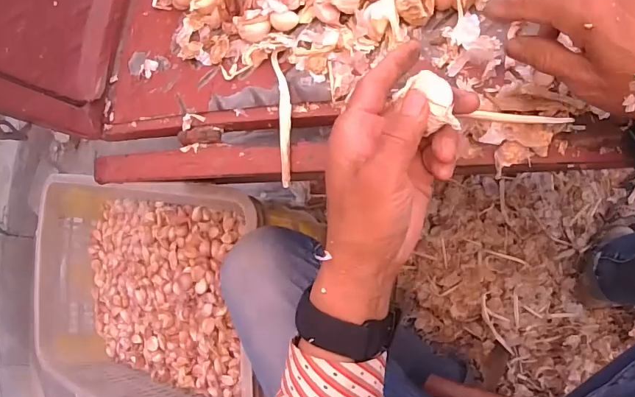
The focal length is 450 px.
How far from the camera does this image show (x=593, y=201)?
57.7 centimetres

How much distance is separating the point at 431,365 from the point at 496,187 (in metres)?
0.27

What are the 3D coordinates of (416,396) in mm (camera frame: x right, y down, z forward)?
(89, 202, 422)

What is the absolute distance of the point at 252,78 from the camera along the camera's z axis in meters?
0.38

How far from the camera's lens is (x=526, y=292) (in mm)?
587

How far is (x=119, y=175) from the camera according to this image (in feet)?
1.42

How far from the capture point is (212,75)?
0.39 metres

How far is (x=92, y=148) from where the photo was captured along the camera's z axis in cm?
119.0

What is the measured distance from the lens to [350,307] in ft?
0.85

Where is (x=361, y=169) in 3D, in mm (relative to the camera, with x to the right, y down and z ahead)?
(24, -16, 244)

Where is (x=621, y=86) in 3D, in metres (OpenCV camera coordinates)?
(0.148, -0.057, 0.182)

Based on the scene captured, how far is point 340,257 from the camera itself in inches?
10.07

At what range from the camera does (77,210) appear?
35.20 inches
